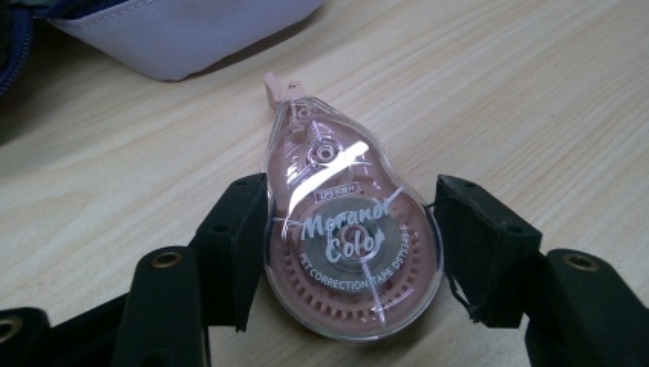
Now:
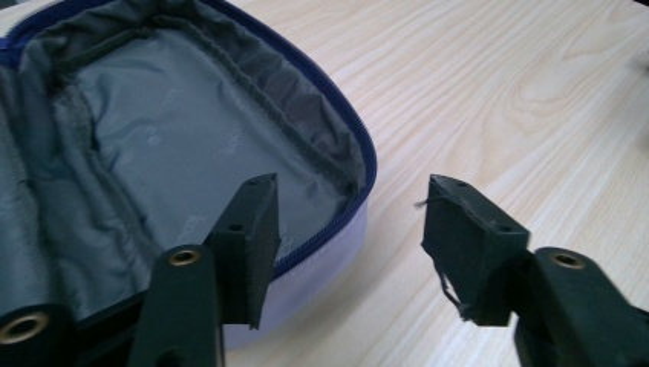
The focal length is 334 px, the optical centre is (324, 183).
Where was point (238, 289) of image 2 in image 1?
on the gripper
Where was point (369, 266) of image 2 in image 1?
[329, 36]
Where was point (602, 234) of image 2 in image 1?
[609, 33]
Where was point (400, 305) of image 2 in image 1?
[354, 66]
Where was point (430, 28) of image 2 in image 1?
out of view
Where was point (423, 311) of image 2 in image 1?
[378, 73]
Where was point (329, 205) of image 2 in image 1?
out of view
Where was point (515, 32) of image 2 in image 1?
out of view
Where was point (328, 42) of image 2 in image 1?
out of view
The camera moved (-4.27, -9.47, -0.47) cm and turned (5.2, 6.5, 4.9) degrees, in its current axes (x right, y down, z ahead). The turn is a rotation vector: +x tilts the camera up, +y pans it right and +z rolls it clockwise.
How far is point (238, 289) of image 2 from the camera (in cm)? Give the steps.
Match in image 1: it moves with the camera, so can't triangulate
Depth ≈ 7.2 cm
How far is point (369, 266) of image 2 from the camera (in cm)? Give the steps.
Match in image 1: (329, 36)
Lens distortion: small
Corrected for the turn = (329, 36) rotated by (-5.2, -6.5, -4.9) degrees = (281, 72)
Disparity in y = 72 - 266 = -194 px
Pixels from centre = 72 - 183 = -111 px
Depth = (focal length · move down - pixels from centre · move ahead) / disparity = (334 · (-9.47) - (-111) · (-0.47)) / (-194) = (-3162.98 - 52.17) / (-194) = -3215.15 / (-194) = 16.6 cm
